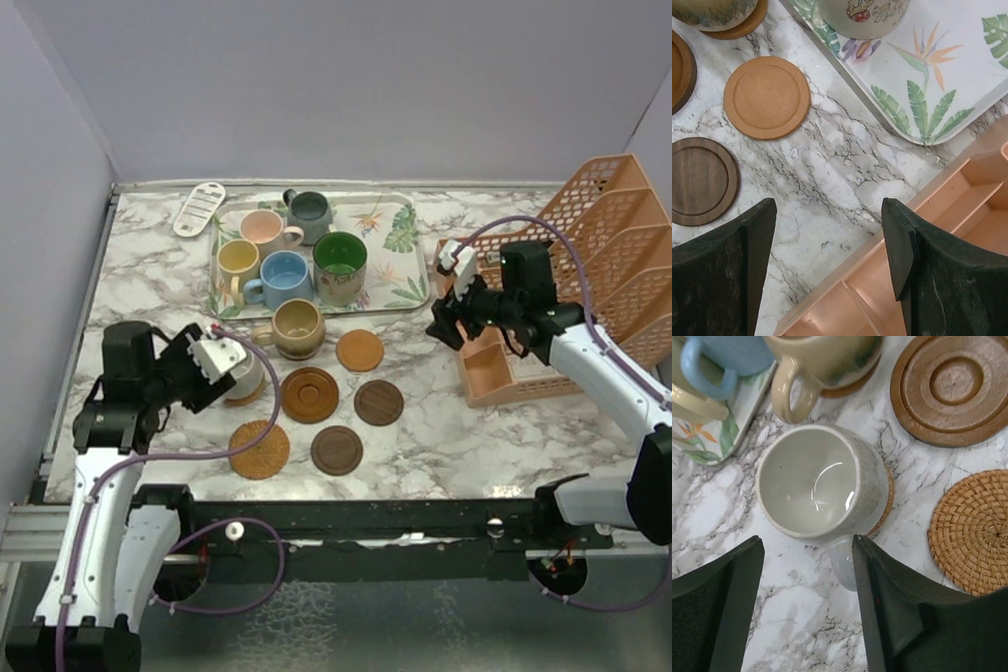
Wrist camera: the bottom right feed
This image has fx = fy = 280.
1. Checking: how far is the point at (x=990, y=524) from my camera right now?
9.1 in
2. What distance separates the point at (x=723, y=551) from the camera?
12.5 in
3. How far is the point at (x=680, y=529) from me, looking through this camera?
13.4 in
